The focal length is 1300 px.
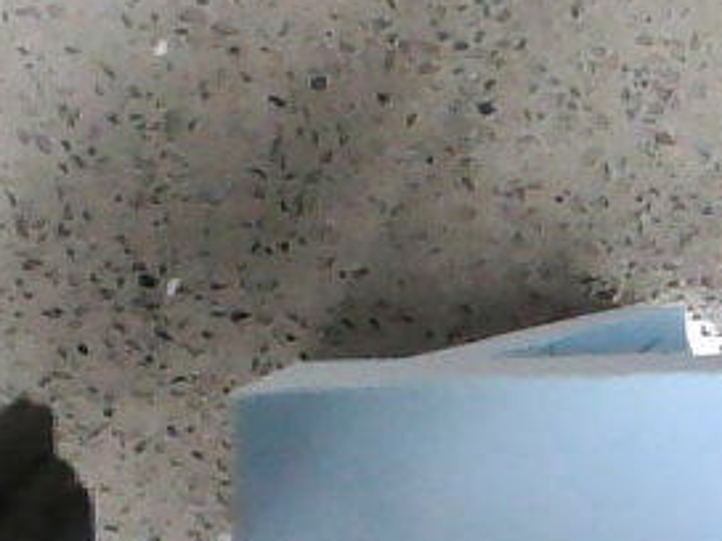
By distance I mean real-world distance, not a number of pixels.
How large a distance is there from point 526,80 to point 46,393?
0.323 feet

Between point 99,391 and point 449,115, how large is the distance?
3.01 inches

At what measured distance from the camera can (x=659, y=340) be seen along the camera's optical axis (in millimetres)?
169

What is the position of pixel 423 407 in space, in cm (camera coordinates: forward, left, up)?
(11.1, -0.5, -1.2)

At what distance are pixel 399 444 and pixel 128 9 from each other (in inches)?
5.70

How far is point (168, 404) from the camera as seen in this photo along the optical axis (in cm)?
23.2

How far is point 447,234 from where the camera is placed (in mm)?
229

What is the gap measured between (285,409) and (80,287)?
0.13 m

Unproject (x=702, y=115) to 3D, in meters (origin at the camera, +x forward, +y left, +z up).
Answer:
(0.227, -0.061, 0.028)

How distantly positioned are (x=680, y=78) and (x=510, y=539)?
138 mm

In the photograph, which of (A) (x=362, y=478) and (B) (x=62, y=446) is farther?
(B) (x=62, y=446)

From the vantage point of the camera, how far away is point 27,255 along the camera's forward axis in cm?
23.5

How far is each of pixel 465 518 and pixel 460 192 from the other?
0.12 meters

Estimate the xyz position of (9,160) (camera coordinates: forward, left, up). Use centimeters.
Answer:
(23.6, 6.0, 1.9)

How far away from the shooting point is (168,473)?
0.23 m

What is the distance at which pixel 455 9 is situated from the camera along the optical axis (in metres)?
0.23

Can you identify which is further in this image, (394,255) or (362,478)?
(394,255)

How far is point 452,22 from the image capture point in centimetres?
23.1

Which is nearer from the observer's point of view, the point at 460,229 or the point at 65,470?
the point at 65,470

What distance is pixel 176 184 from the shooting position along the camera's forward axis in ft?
0.77

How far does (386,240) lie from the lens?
23.0 centimetres
